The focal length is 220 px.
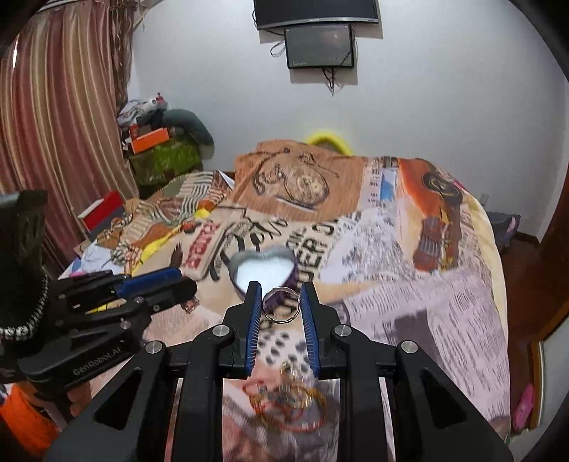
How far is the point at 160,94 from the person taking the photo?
147.4 cm

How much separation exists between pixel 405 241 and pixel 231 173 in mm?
848

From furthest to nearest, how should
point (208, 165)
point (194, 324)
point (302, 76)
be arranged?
point (208, 165)
point (302, 76)
point (194, 324)

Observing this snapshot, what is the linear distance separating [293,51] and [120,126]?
146.3 cm

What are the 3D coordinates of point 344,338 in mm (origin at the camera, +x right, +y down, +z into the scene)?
(25, 38, 73)

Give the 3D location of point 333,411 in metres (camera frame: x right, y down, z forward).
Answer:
(0.050, 0.158, 0.146)

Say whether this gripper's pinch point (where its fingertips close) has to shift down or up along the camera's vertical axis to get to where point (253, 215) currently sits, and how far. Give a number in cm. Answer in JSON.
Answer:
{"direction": "up", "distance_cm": 8.9}

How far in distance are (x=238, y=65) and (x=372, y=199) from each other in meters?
1.320

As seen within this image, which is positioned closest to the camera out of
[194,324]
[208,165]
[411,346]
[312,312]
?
[411,346]

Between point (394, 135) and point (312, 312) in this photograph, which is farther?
point (394, 135)

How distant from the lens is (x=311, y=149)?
728 mm

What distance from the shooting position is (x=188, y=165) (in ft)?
5.277

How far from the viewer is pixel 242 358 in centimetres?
6.8

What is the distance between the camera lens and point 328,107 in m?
1.183

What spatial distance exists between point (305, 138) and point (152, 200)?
1.034 m

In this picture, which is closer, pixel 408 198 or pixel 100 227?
pixel 408 198

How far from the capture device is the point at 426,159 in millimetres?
1118

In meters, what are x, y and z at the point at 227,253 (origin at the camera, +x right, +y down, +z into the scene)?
(-0.086, 0.032, 0.374)

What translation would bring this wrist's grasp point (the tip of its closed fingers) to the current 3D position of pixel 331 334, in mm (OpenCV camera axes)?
(20, 2, -53)

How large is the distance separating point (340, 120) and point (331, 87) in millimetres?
227

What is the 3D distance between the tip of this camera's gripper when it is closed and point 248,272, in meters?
0.202

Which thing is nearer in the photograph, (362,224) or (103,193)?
(362,224)

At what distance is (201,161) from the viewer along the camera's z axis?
5.831 ft

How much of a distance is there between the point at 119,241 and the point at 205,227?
1.881 ft

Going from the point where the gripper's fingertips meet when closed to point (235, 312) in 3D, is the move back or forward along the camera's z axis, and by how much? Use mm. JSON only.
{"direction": "back", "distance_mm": 36}

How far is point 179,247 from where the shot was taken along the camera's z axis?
1.307 ft

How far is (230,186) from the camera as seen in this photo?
1.009 m
